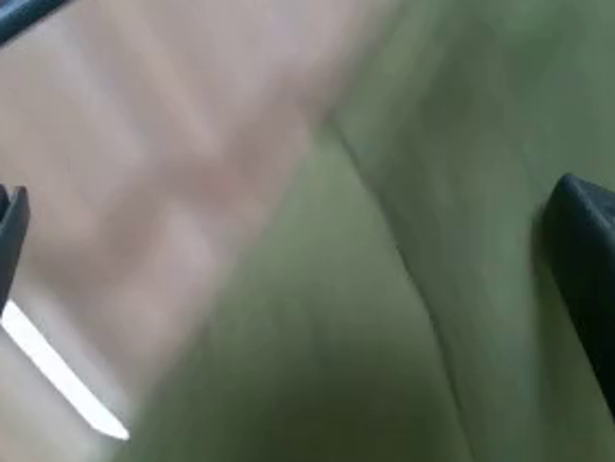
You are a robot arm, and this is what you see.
how far is the spot at column 163, row 322 from the spot at column 33, row 71 in real life
Report lengths in cm. Number only. 28.0
Find the distance between the spot at column 130, row 246 and the camera. Report lengths in cm. Number only. 66.6
Looking at this photo, would you say the spot at column 163, row 322 is nearer to the camera than the spot at column 33, row 71? Write 1 for yes and 0 for no. 0
Depth to the spot at column 224, row 38, please. Report lengths in cm. Number only. 64.6
what is distance of the spot at column 259, row 112 to the camera
Report lengths in cm. Number only. 69.0
Give the depth of the spot at column 138, row 266 relative to the camera. Report lengths in cm. Number only. 67.7
